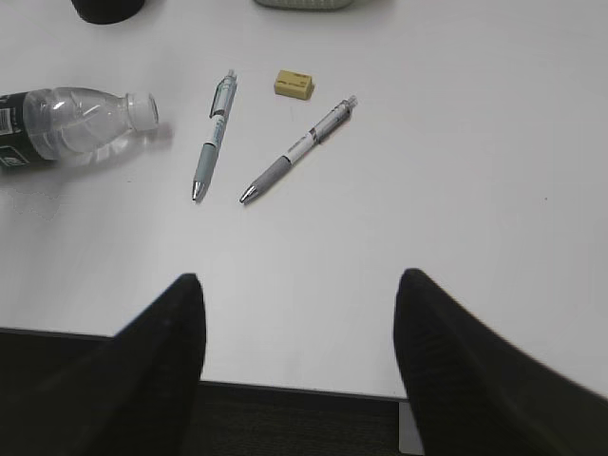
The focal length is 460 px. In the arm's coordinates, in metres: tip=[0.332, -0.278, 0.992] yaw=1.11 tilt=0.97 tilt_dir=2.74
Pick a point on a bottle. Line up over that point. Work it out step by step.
Bottle: pixel (47, 123)
Going straight down, the gripper lands at: (324, 415)
Offset right in the image: about -0.211 m
Offset up in the image: about 0.212 m
Image right, in the arm's axes = (cos(yaw), sin(yaw)) = (cos(1.11), sin(1.11)) = (0.445, 0.896)
Image up, in the arm's axes = (-sin(yaw), cos(yaw)) = (-0.896, 0.445)
Move = offset right * image right + offset up * image up = -0.211 * (0.445, 0.896) + 0.212 * (-0.896, 0.445) = (-0.284, -0.095) m
Goal = tip + move = (0.332, -0.278) + (-0.284, -0.095) = (0.048, -0.373) m
Length of the move = sqrt((-0.284)^2 + (-0.095)^2) = 0.299 m
Lined up before the move (within 0.02 m)? 0.299 >= 0.02, so no
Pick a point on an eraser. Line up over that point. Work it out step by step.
Eraser: pixel (292, 85)
Going straight down, the gripper lands at: (324, 415)
Offset right in the image: about -0.020 m
Offset up in the image: about 0.280 m
Image right, in the arm's axes = (cos(yaw), sin(yaw)) = (cos(1.11), sin(1.11)) = (0.445, 0.896)
Image up, in the arm's axes = (-sin(yaw), cos(yaw)) = (-0.896, 0.445)
Move = offset right * image right + offset up * image up = -0.020 * (0.445, 0.896) + 0.280 * (-0.896, 0.445) = (-0.260, 0.107) m
Goal = tip + move = (0.332, -0.278) + (-0.260, 0.107) = (0.072, -0.171) m
Length of the move = sqrt((-0.260)^2 + 0.107^2) = 0.281 m
Lined up before the move (within 0.02 m)? 0.281 >= 0.02, so no
